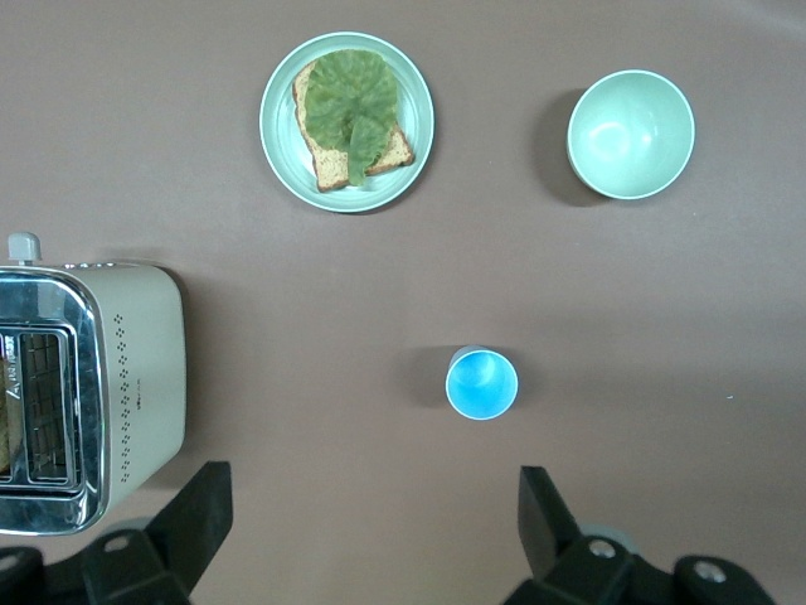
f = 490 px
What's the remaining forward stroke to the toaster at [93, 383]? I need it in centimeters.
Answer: The toaster at [93, 383] is 27.2 centimeters ahead.
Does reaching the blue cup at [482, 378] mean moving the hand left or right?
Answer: I'm going with right.
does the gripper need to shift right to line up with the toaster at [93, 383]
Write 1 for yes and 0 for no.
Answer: 0
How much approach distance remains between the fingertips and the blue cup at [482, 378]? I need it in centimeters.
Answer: I'd say 42.4 centimeters.
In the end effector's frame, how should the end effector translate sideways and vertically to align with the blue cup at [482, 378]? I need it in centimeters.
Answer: Go 10.2 centimeters to the right and 6.1 centimeters down.
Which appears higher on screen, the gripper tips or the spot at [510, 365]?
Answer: In the image, the spot at [510, 365] appears higher than the gripper tips.
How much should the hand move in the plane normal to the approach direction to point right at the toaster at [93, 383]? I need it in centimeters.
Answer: The sideways and vertical offset from the gripper's axis to the toaster at [93, 383] is 27.4 centimeters to the left and 3.0 centimeters down.
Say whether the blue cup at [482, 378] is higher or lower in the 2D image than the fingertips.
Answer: In the 2D image, the blue cup at [482, 378] appears higher than the fingertips.
